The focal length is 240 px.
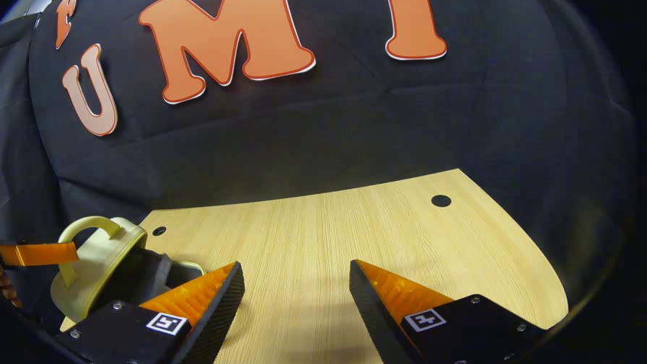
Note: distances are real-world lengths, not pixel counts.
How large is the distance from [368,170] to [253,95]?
0.368m

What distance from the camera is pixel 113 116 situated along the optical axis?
16.23 inches

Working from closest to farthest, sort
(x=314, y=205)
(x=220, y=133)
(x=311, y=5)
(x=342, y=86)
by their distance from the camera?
(x=311, y=5), (x=342, y=86), (x=220, y=133), (x=314, y=205)

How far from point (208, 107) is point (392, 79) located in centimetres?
41.7

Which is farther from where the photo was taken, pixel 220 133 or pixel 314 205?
pixel 314 205

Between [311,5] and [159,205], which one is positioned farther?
[159,205]

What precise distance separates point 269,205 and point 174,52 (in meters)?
0.530

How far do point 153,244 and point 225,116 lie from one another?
1.593 feet

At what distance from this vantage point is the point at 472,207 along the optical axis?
1.670 feet

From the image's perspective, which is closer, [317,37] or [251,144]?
[317,37]

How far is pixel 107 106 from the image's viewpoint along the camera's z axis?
0.389 meters

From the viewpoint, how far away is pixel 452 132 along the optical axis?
0.553 m

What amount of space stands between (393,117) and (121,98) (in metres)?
0.699

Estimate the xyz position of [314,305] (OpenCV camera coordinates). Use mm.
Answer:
(-9, 256, 370)

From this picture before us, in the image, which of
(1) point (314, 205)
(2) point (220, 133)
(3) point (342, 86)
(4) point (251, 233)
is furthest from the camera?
(1) point (314, 205)

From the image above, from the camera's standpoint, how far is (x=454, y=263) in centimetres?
38.7

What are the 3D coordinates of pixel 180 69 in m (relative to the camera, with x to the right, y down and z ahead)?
(-0.304, -0.276, 0.376)

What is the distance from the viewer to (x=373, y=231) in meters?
0.519

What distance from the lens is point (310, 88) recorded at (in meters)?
0.446

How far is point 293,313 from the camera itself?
1.168 feet

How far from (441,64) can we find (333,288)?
1.927 ft

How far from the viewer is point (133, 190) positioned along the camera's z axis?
587 millimetres

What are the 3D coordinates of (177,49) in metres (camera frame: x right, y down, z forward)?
(-0.303, -0.322, 0.344)
